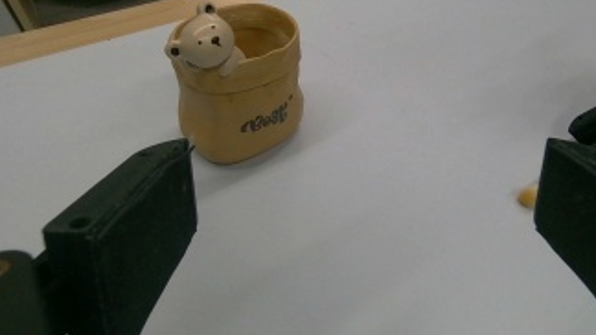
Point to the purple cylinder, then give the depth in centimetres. no purple cylinder in view
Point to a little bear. x=201, y=43
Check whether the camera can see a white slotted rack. no
